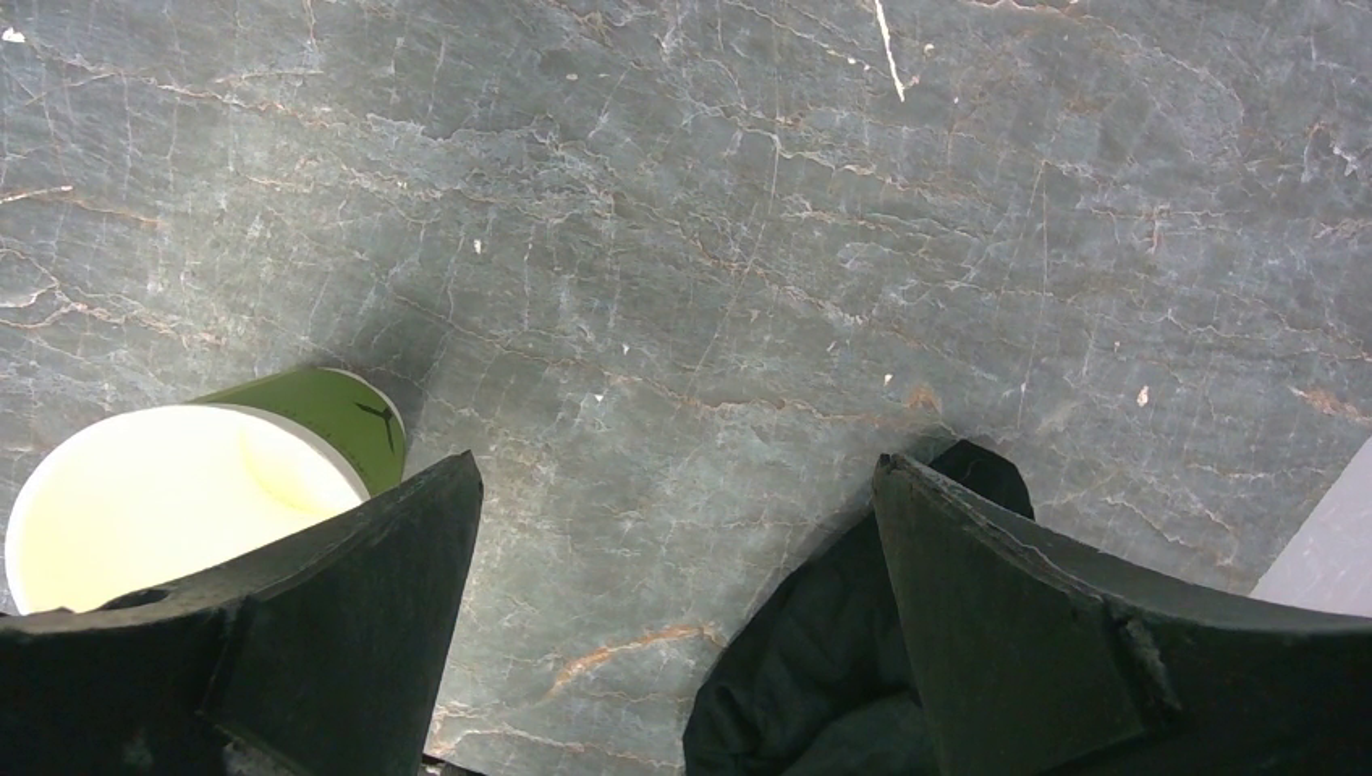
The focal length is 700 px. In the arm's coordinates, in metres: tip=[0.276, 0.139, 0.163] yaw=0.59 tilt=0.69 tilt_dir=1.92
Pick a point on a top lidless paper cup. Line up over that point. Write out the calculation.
Top lidless paper cup: pixel (193, 480)
Spot straight below the gripper: (607, 349)
Error right in the image ≈ -0.131 m
Error up in the image ≈ -0.023 m
Image right, in the arm's axes = (cos(yaw), sin(yaw)) = (cos(0.59), sin(0.59)) = (0.831, 0.556)
Image up, in the arm's axes = (-sin(yaw), cos(yaw)) = (-0.556, 0.831)
Move = error right · image right + error up · image up = -0.131 · (0.831, 0.556) + (-0.023) · (-0.556, 0.831) = (-0.096, -0.092) m
New position = tip + move = (0.276, 0.139) + (-0.096, -0.092) = (0.180, 0.047) m
Distance to move = √((-0.096)² + (-0.092)²) = 0.133 m
Lined up already (within 0.02 m)? 0.133 ≥ 0.02, so no
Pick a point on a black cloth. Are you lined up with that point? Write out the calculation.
Black cloth: pixel (808, 699)
Spot straight below the gripper: (607, 349)
Error right in the image ≈ 0.083 m
Error up in the image ≈ -0.155 m
Image right, in the arm's axes = (cos(yaw), sin(yaw)) = (cos(0.59), sin(0.59)) = (0.831, 0.556)
Image up, in the arm's axes = (-sin(yaw), cos(yaw)) = (-0.556, 0.831)
Move = error right · image right + error up · image up = 0.083 · (0.831, 0.556) + (-0.155) · (-0.556, 0.831) = (0.155, -0.083) m
New position = tip + move = (0.276, 0.139) + (0.155, -0.083) = (0.431, 0.056) m
Distance to move = √(0.155² + (-0.083)²) = 0.176 m
Lined up (within 0.02 m)? 0.176 ≥ 0.02, so no
